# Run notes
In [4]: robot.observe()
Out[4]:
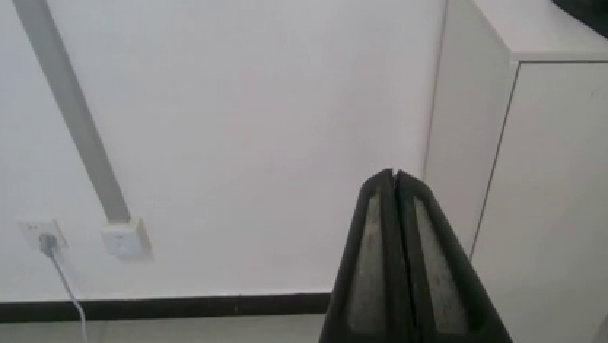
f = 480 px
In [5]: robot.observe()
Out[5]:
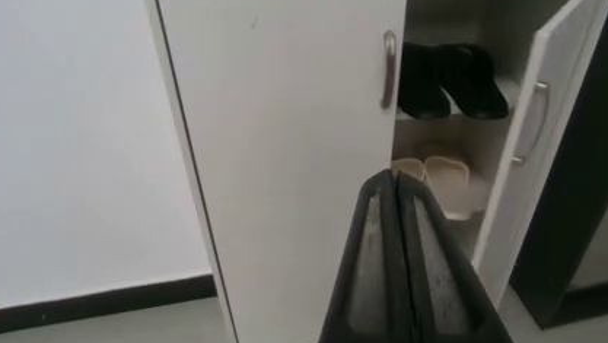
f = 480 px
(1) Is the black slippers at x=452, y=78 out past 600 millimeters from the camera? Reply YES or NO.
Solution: YES
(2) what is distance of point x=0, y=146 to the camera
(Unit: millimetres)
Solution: about 859 millimeters
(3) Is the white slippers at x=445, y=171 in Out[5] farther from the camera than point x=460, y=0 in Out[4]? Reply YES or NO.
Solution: YES
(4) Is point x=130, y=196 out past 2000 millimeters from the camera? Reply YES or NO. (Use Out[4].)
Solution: NO
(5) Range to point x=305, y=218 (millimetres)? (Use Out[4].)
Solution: about 983 millimeters
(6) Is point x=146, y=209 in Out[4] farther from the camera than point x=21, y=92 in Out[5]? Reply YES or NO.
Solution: YES
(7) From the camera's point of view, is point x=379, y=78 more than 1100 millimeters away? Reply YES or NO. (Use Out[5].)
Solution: NO
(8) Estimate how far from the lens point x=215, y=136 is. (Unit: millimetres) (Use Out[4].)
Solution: about 868 millimeters
